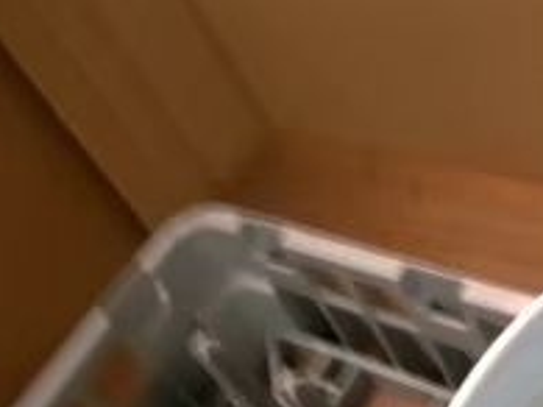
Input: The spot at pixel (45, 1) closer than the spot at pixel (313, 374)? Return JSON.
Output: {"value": false}
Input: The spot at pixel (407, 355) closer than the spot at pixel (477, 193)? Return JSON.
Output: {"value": true}
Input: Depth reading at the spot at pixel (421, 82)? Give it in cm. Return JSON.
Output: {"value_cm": 49.0}
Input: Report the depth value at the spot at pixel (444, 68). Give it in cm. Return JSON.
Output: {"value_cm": 46.9}
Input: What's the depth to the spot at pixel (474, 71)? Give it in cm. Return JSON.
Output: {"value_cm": 45.6}
